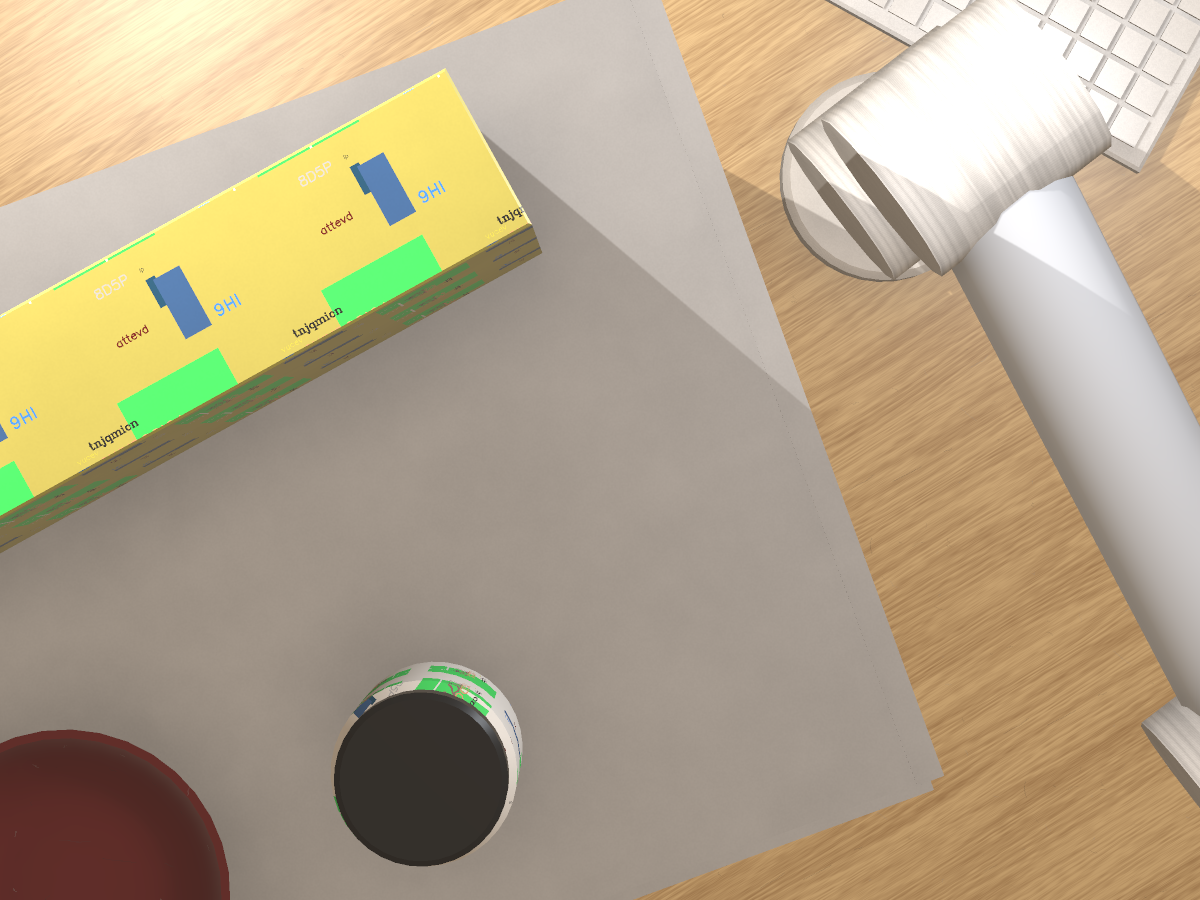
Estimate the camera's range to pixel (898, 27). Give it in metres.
1.82 metres
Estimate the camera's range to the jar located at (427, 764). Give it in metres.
1.10 metres
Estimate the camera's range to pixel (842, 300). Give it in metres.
1.83 metres
